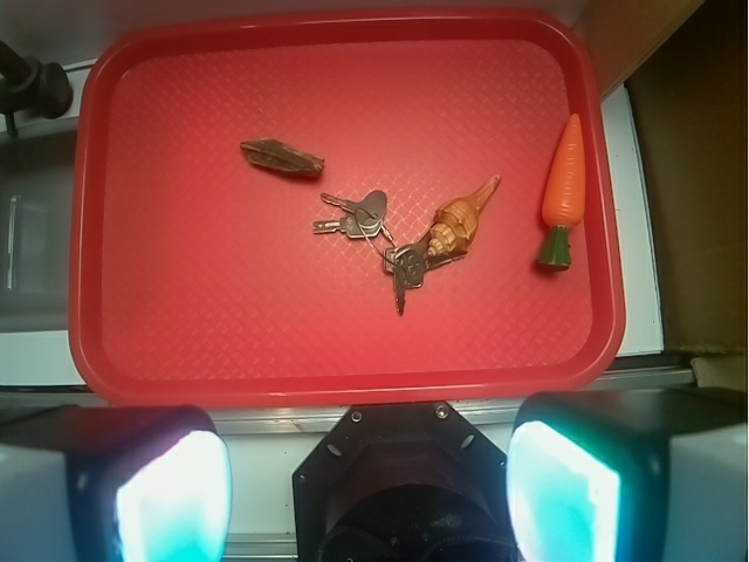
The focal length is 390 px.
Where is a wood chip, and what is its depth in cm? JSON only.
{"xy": [281, 157], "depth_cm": 29.3}
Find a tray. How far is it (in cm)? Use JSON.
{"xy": [235, 303], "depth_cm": 29.9}
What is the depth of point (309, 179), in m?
0.306
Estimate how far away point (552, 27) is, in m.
0.298
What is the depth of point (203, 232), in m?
0.306
